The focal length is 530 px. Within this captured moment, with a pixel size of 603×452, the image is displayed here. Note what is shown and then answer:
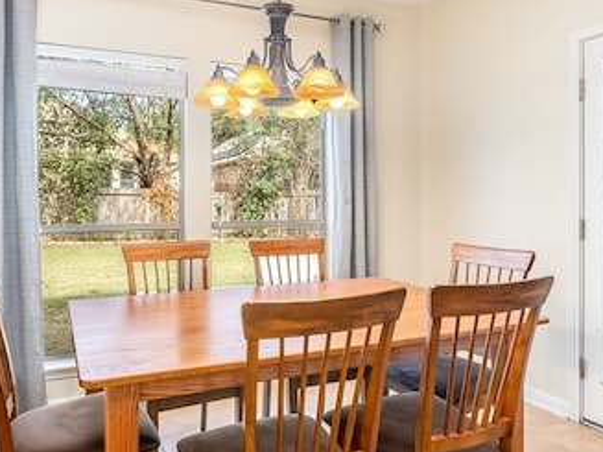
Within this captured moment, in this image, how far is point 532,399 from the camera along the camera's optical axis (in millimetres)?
3483

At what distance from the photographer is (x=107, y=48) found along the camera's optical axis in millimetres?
3050

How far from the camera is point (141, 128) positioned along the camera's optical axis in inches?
130

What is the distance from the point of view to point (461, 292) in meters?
1.59

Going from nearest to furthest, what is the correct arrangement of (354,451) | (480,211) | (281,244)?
(354,451) < (281,244) < (480,211)

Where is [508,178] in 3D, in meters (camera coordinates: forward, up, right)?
(3.53, 0.32, 1.31)

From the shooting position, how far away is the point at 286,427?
179cm

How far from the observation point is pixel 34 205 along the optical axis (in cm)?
276

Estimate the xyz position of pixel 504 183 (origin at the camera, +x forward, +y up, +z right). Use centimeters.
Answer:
(356, 28, 129)

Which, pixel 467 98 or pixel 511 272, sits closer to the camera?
pixel 511 272

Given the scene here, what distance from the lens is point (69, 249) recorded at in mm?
3113

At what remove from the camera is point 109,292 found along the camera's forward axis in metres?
3.31

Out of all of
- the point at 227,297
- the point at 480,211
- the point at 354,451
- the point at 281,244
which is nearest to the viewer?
the point at 354,451

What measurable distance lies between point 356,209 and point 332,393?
48.4 inches

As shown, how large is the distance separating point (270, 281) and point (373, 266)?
3.80 feet

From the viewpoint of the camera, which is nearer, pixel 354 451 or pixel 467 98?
pixel 354 451

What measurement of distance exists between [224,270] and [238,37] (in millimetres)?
1566

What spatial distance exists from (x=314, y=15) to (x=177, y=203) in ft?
5.35

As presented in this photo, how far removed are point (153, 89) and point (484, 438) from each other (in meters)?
2.57

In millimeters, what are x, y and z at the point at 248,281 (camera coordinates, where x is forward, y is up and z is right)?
(3759, -384, -391)

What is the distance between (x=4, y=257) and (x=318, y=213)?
6.85 feet

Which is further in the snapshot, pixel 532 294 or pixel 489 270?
pixel 489 270

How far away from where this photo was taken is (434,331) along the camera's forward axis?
1.59m
